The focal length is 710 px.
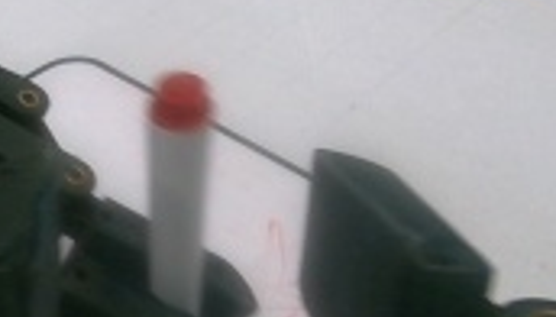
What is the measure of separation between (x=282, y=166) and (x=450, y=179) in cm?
6.4

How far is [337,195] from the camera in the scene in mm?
95

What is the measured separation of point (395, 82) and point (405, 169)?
0.194 feet

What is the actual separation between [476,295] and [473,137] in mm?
239

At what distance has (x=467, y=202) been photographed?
279mm

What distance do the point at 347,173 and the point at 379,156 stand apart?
0.20m

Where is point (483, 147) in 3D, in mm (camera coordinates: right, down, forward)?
(80, -4, 306)

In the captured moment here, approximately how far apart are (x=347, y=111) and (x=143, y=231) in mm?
181

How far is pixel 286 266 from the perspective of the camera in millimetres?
242

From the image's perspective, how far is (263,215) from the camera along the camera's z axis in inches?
10.21

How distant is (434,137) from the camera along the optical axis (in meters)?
0.31

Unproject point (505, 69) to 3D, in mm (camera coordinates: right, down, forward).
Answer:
(100, -40, 348)

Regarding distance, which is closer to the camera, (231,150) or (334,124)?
(231,150)

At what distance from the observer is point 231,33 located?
35.6 cm

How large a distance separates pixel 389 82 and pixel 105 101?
0.13 m

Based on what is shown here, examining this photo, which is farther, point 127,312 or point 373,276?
point 127,312

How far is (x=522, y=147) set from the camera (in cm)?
30.8

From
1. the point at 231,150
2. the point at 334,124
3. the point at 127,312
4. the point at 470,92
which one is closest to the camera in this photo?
the point at 127,312

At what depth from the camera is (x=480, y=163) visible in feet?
0.97

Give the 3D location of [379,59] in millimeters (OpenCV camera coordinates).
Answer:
(45, -46, 347)

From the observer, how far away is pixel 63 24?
35.3cm

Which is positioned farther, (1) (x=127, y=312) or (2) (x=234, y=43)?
(2) (x=234, y=43)

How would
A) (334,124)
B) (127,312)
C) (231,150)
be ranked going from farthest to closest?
(334,124) > (231,150) > (127,312)
